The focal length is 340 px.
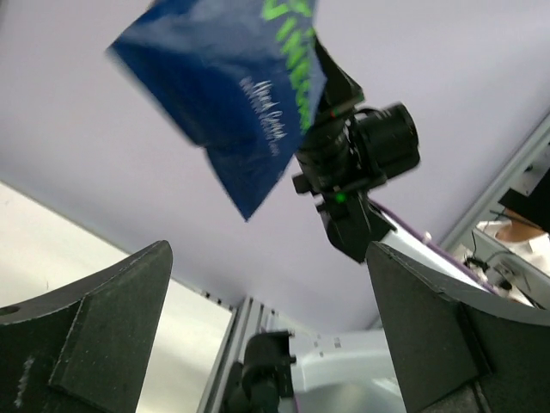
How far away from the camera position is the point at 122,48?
101mm

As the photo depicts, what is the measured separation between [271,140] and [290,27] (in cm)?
4.7

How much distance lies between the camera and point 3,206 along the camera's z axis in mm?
616

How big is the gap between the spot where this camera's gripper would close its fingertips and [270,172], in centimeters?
4.3

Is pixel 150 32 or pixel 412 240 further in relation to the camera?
pixel 412 240

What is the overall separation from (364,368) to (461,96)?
529 mm

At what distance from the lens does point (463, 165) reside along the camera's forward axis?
680 mm

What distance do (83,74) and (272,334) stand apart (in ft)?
2.037

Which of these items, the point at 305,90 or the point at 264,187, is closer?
the point at 305,90

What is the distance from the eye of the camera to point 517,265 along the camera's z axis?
808mm

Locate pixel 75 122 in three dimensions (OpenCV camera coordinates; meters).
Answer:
(-0.424, -0.183, 0.699)

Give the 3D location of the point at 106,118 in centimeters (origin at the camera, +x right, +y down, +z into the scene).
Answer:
(-35.3, -19.0, 69.2)

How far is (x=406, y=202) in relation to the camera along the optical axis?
71.1 centimetres

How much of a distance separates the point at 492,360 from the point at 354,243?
0.304m

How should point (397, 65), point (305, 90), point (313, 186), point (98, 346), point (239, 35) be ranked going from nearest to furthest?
point (98, 346)
point (239, 35)
point (305, 90)
point (313, 186)
point (397, 65)

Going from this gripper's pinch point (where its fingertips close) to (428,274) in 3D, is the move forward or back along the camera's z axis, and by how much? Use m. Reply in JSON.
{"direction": "back", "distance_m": 0.043}

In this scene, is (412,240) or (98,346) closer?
(98,346)

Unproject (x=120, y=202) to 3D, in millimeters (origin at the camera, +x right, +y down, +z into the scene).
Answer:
(-348, -16, 747)

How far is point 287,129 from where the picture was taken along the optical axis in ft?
0.517

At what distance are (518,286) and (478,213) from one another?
11.71 inches

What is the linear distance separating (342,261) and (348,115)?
531 millimetres

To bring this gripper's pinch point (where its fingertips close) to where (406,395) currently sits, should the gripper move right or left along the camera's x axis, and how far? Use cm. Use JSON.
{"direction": "right", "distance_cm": 4.6}

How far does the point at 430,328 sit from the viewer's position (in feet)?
0.310

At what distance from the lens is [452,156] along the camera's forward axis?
0.676m

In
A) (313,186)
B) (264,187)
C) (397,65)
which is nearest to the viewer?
(264,187)

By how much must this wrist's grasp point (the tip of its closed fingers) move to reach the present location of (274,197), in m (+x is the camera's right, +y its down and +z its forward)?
(-0.002, -0.046, 0.574)

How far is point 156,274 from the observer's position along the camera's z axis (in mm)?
131
